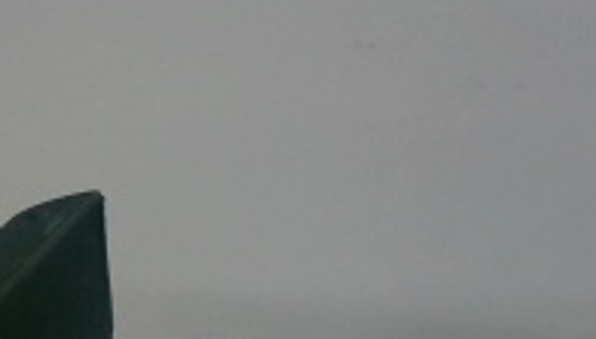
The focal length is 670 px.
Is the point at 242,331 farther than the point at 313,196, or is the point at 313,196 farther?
the point at 313,196

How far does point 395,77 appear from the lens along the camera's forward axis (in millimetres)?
246

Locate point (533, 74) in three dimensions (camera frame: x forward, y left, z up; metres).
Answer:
(0.237, -0.084, 0.034)

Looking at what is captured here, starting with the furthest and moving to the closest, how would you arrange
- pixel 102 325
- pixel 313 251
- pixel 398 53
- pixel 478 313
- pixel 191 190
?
1. pixel 398 53
2. pixel 191 190
3. pixel 313 251
4. pixel 478 313
5. pixel 102 325

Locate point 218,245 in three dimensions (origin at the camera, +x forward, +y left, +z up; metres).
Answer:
(0.208, 0.025, -0.024)

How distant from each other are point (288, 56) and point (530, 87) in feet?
0.302

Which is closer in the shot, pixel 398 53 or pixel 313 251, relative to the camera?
pixel 313 251

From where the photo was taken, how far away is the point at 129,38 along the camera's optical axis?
0.288 m

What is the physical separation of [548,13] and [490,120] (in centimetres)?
6.3

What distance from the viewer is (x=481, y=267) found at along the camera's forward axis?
0.189m

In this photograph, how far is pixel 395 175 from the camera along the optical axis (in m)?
0.216

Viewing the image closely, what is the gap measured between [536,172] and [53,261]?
0.166 m

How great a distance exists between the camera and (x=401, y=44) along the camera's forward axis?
0.847ft

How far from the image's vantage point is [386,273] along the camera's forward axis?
192 millimetres

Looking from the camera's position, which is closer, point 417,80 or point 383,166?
point 383,166

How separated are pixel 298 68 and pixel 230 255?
8.6 centimetres

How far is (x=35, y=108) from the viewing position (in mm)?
266

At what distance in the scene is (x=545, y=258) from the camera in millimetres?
188

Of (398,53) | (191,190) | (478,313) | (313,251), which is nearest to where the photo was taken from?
(478,313)

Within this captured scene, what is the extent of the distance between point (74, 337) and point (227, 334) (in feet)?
0.345

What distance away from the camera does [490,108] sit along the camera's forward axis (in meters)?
0.229

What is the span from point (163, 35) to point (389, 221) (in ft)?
0.456

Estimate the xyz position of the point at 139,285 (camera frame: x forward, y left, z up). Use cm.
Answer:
(20.2, 4.8, -3.5)
